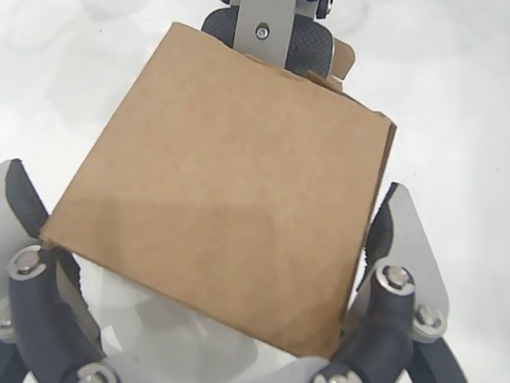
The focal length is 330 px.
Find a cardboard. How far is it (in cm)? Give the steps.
Position in the image: (226, 188)
Endpoints: (106, 126), (363, 243)
Size in pixels = sqrt((363 - 106)^2 + (243 - 126)^2) = 282 px
Actual size ≈ 8.5 cm
Depth = focal length * actual size / size in pixels = 330 * 8.5 / 282 = 9.9 cm
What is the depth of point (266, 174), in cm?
10.1
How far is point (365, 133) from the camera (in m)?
0.110
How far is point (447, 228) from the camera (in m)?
0.189
